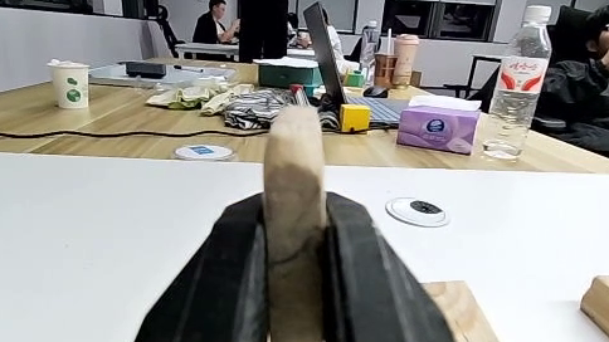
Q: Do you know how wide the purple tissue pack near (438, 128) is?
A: 0.056 metres
